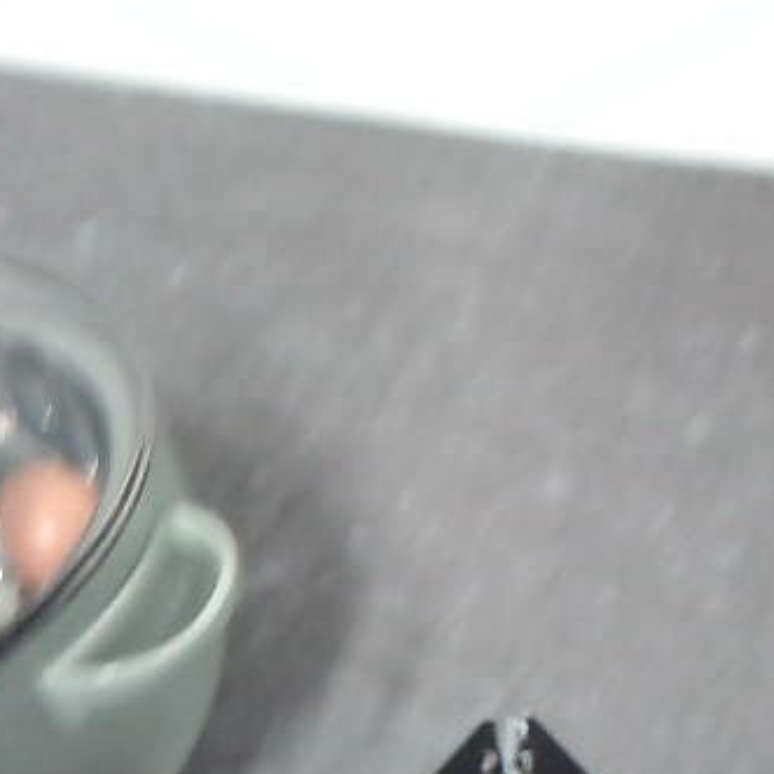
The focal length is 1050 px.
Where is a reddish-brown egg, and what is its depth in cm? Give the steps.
Location: (38, 520)
Edges: (11, 572), (65, 465)
Size in pixels = √((65 − 11)² + (572 − 465)²) = 120 px
Physical size ≈ 4.6 cm
Distance = focal length × physical size ÷ size in pixels = 1050 × 4.6 ÷ 120 = 40.2 cm
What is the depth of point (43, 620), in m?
0.298
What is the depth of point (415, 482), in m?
0.528
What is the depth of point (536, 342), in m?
0.606
